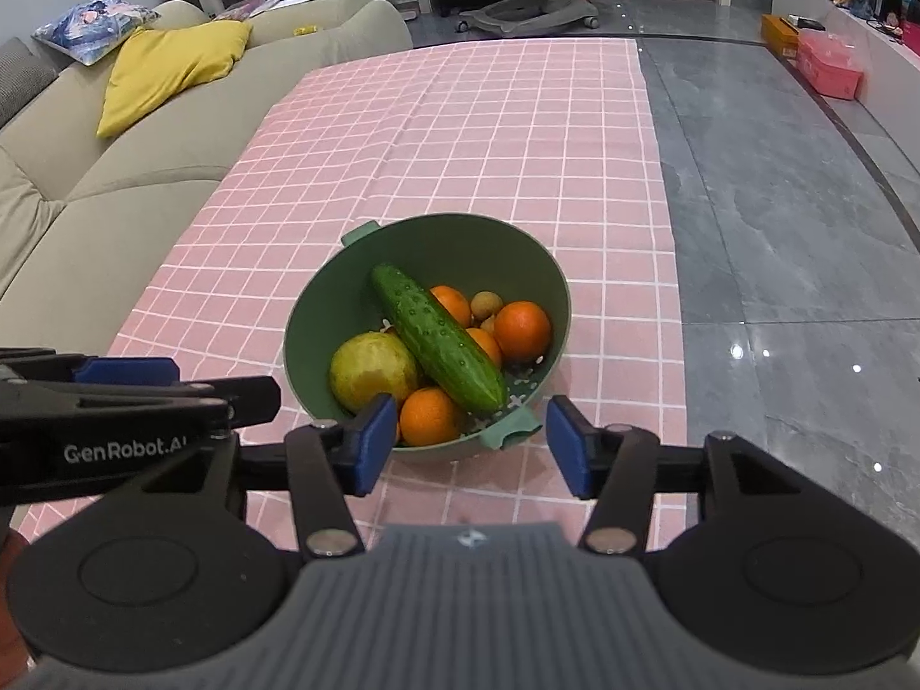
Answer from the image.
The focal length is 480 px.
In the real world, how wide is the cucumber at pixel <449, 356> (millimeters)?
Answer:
36 mm
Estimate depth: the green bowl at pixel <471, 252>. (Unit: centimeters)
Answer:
37.5 cm
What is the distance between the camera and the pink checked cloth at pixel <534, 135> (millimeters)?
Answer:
577 mm
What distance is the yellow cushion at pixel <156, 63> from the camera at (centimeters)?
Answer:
99.7 cm
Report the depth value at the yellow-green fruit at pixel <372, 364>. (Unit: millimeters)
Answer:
313 mm
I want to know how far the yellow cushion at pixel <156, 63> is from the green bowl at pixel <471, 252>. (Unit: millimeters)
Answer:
1246 mm
